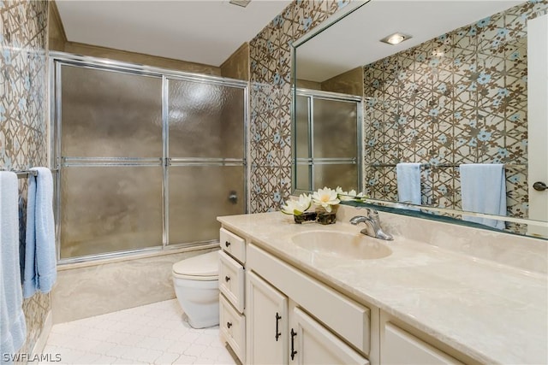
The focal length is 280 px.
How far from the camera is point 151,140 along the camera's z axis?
230 cm

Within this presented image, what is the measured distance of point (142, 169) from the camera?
2.28 meters

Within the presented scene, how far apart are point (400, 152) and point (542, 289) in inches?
27.9

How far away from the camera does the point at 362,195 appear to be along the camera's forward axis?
1.46 m

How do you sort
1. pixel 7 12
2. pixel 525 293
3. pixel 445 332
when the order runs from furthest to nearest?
pixel 7 12 > pixel 525 293 > pixel 445 332

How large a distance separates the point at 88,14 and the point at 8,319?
220 cm

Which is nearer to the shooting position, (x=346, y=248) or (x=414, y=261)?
(x=414, y=261)

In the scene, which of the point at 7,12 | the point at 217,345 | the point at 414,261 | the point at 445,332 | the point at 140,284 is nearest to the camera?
the point at 445,332

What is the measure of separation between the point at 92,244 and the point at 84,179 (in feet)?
1.64

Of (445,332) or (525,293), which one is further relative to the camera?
(525,293)

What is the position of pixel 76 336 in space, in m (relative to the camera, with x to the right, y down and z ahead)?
(-1.32, 1.03, 1.84)

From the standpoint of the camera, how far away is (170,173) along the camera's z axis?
92.7 inches

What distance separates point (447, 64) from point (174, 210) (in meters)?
2.14

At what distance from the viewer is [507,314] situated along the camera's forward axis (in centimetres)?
59

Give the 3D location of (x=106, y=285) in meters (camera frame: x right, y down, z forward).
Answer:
(-1.29, 0.80, 2.13)

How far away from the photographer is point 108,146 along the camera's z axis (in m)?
2.17

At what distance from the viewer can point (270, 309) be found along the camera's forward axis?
1.14 metres

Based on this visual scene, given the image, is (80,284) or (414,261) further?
(80,284)

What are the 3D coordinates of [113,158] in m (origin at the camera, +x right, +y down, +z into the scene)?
(-1.27, -0.19, 2.18)

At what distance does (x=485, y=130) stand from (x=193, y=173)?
2.08 m

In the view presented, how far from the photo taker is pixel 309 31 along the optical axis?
1805 mm

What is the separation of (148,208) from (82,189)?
0.48m

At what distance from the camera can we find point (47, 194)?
1.21 meters
